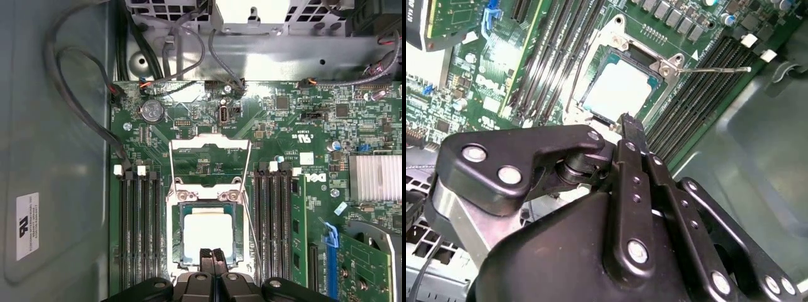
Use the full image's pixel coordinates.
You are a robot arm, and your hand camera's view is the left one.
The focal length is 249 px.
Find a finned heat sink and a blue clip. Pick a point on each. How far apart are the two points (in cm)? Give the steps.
Finned heat sink: pixel (375, 177), depth ≈ 22.5 cm
Blue clip: pixel (330, 235), depth ≈ 22.0 cm
Gap in the image plane ≈ 6.8 cm
Depth gap = 22.5 − 22.0 = 0.5 cm
Total distance = √(gap in the image plane² + depth gap²) = √(6.8² + 0.5²) = 6.8 cm
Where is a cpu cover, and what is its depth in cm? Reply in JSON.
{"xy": [211, 139], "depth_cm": 18.0}
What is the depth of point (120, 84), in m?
0.23
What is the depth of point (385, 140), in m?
0.24
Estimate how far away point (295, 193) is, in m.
0.22
